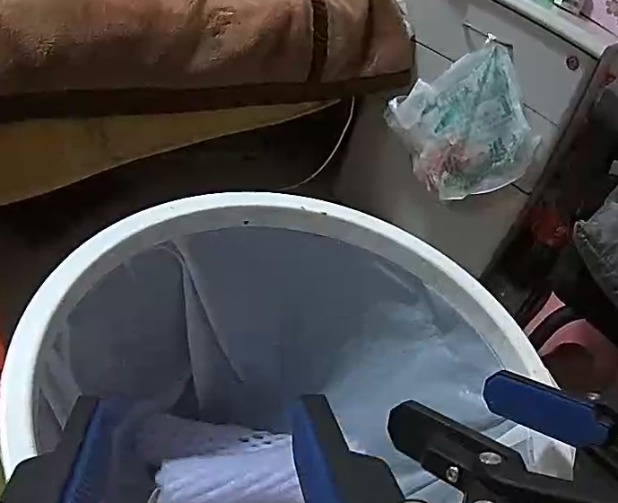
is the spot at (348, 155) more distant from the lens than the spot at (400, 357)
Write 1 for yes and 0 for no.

1

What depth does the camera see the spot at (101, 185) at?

about 0.975 m

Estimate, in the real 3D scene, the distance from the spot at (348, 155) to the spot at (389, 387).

about 0.887 m

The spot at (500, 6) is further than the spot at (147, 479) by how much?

about 0.521 m

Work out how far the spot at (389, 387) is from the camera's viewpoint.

about 0.303 m

